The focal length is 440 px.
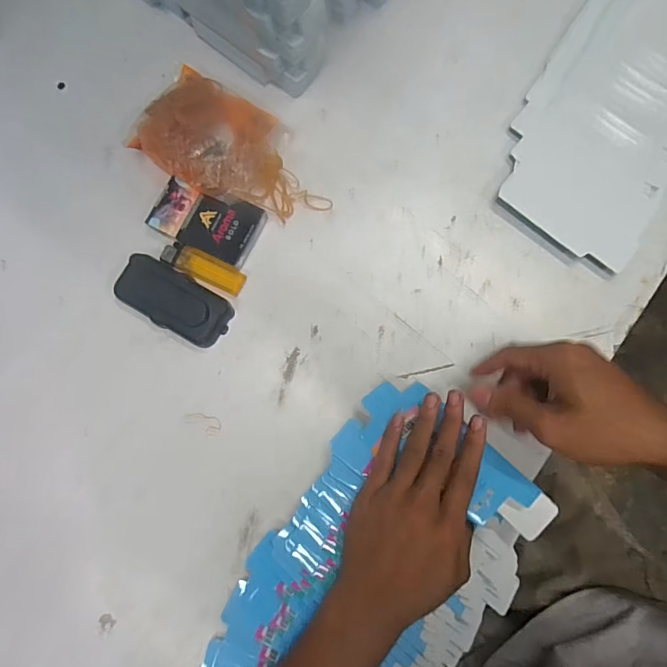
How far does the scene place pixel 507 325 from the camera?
405 mm

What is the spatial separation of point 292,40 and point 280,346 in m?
0.267

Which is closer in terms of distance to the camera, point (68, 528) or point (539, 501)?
point (539, 501)

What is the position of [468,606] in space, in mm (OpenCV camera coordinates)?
(109, 221, 355)

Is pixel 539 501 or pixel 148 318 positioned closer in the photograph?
pixel 539 501

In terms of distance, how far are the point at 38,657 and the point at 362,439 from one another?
0.342m

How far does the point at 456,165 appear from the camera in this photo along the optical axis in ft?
1.410

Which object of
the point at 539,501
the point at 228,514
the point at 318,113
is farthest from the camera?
the point at 318,113

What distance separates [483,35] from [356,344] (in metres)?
0.341

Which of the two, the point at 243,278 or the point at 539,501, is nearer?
the point at 539,501

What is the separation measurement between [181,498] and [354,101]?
1.366ft

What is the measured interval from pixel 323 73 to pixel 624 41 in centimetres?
28.9

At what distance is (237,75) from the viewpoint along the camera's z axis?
0.443 meters

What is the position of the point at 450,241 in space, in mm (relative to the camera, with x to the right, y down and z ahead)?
(112, -88, 419)

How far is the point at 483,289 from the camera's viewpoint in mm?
411

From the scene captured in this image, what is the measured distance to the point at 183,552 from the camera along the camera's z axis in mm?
389

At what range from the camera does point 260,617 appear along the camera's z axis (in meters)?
0.362

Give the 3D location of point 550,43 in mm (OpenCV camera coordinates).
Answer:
(214, -286, 433)

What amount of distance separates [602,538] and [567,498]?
0.143 ft

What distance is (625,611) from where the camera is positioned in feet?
1.197

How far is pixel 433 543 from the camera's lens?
31.1 centimetres

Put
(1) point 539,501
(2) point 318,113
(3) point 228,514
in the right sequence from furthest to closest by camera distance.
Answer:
(2) point 318,113
(3) point 228,514
(1) point 539,501

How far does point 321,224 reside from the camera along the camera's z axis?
424 millimetres
